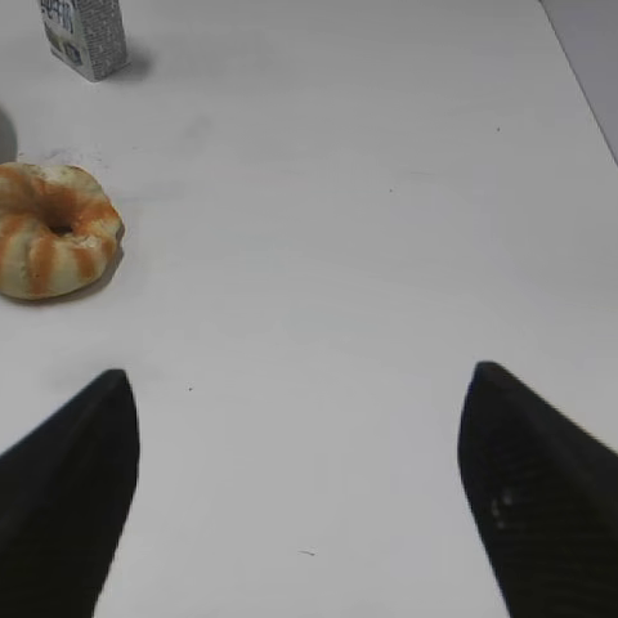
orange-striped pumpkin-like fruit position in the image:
(30, 229)
